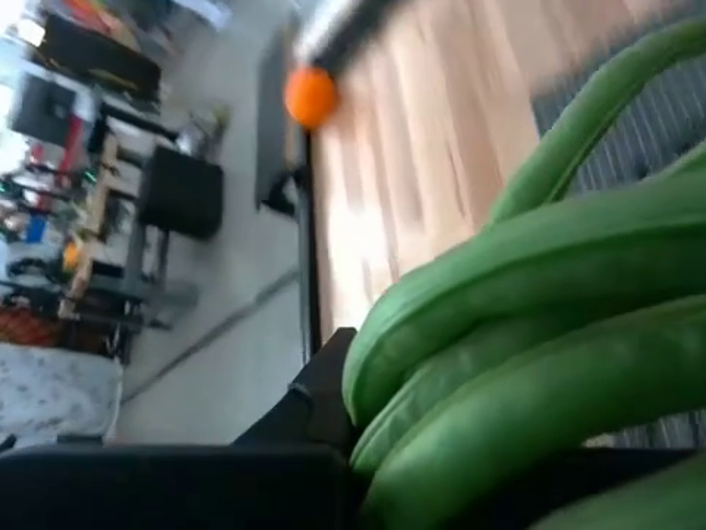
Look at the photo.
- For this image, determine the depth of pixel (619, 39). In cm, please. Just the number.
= 36
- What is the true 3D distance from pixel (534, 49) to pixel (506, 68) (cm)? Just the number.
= 3
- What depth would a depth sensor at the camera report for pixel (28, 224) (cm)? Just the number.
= 364
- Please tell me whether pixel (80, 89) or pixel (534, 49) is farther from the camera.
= pixel (80, 89)
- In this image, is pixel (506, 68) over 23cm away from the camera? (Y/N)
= Y.
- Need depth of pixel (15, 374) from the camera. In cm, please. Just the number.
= 381
